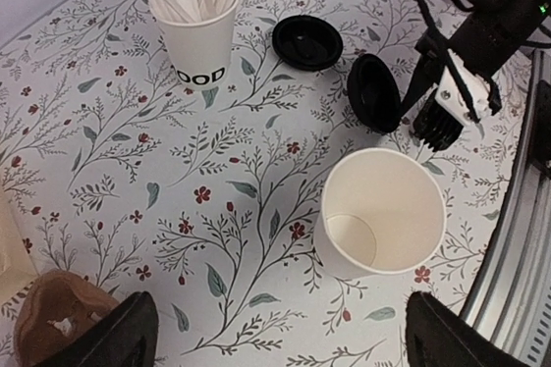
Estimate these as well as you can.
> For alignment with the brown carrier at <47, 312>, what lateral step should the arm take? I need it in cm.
19.5 centimeters to the left, approximately.
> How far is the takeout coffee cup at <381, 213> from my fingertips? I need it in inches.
Close to 8.1 inches.
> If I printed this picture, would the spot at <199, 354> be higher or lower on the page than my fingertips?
In the picture, the spot at <199, 354> appears lower than the fingertips.
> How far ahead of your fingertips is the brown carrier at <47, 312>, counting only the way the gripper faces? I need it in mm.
The brown carrier at <47, 312> is 66 millimeters ahead.
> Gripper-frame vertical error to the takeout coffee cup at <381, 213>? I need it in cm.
Move 8.8 centimeters down.
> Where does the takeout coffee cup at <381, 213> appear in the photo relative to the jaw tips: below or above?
In the photo, the takeout coffee cup at <381, 213> is above the jaw tips.
